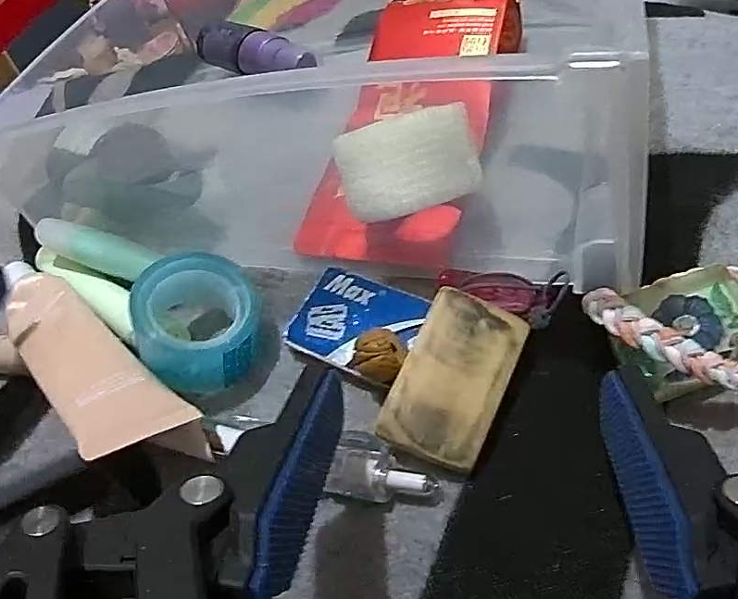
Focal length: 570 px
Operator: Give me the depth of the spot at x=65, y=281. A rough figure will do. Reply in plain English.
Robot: The estimated depth of the spot at x=65, y=281 from the camera is 0.20 metres.
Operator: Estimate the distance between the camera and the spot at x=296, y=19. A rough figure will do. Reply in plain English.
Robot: The spot at x=296, y=19 is at a depth of 0.28 metres.
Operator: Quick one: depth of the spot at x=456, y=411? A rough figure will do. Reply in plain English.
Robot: The camera sees the spot at x=456, y=411 at a depth of 0.13 metres.
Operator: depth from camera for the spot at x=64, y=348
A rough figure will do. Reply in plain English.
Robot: From where the picture was taken, the spot at x=64, y=348 is about 0.17 metres away.
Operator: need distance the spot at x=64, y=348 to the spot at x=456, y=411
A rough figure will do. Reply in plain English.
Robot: The distance of the spot at x=64, y=348 from the spot at x=456, y=411 is about 0.13 metres.
